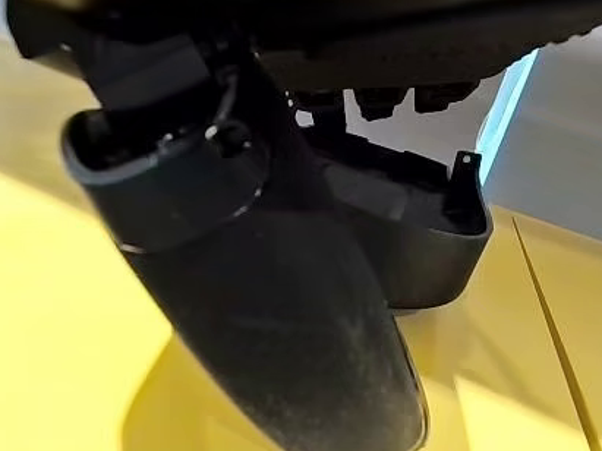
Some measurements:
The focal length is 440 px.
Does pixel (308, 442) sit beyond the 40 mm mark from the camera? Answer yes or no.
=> yes
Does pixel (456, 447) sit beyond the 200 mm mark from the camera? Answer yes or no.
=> no
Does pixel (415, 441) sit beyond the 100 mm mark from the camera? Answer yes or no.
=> no
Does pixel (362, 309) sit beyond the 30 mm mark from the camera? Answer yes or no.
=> yes
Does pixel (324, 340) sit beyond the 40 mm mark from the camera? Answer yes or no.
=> yes
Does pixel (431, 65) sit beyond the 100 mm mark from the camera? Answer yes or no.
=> no
